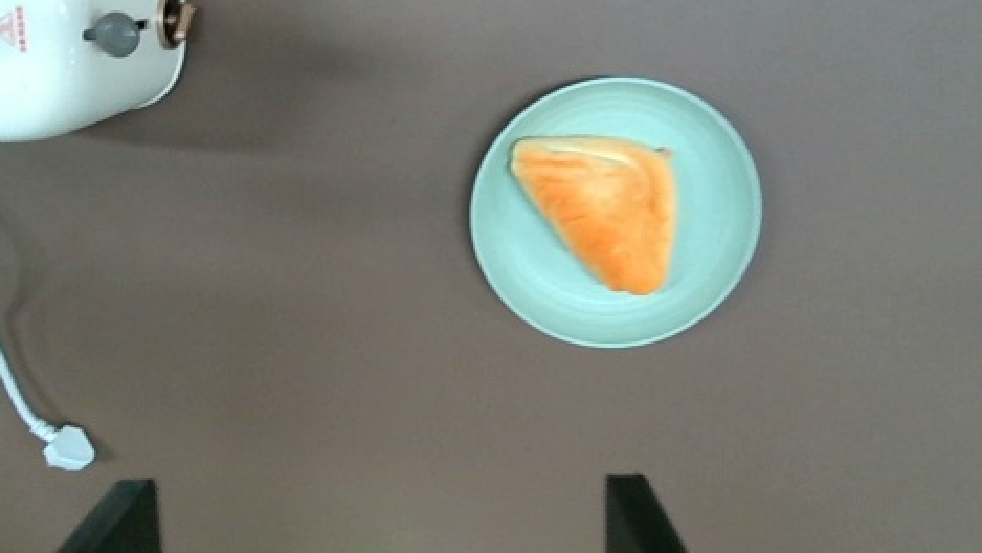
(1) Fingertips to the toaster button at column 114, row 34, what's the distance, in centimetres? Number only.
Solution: 35.2
